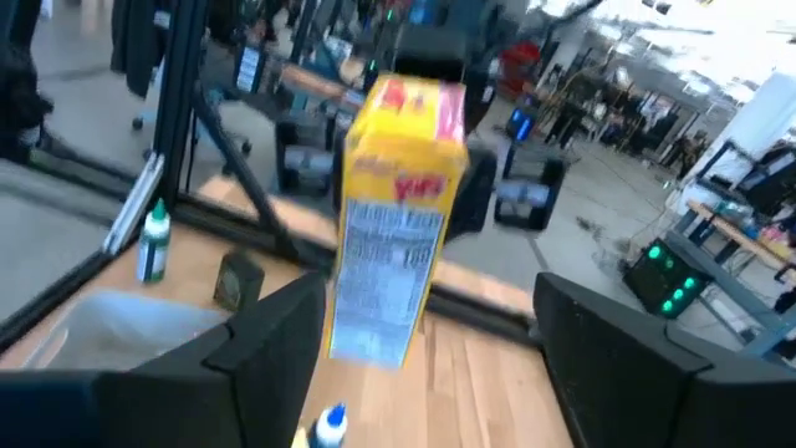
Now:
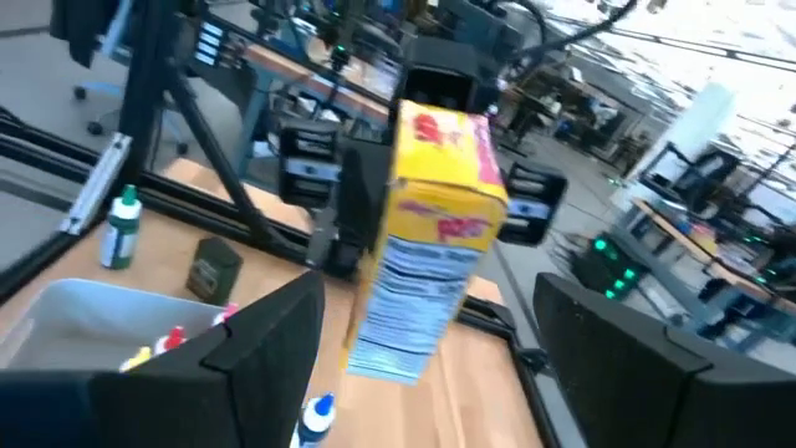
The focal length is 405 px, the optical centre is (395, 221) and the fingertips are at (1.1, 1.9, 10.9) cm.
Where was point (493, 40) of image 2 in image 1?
[483, 24]
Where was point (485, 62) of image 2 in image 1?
[475, 47]
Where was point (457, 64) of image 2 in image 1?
[445, 49]
